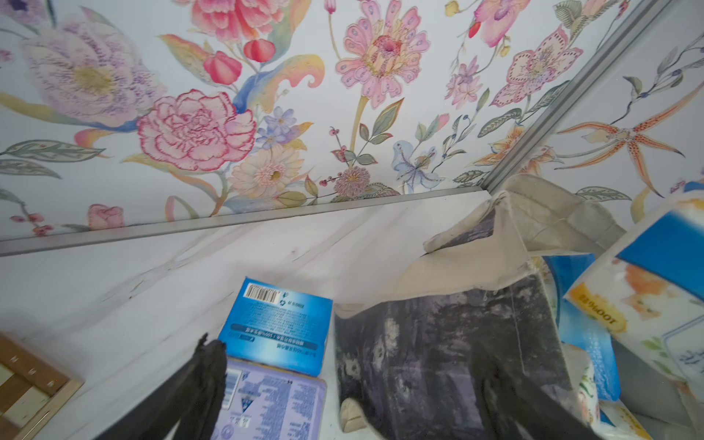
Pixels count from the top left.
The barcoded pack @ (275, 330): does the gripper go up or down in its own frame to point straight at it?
down

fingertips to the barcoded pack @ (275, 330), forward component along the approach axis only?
158 millimetres

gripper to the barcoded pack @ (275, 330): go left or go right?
left

